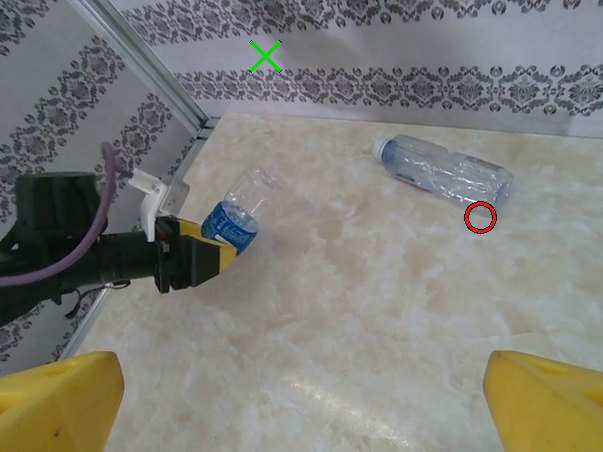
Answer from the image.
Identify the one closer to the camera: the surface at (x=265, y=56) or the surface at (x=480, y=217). The surface at (x=480, y=217) is closer to the camera.
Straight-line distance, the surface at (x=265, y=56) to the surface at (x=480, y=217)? roughly 15.5 inches
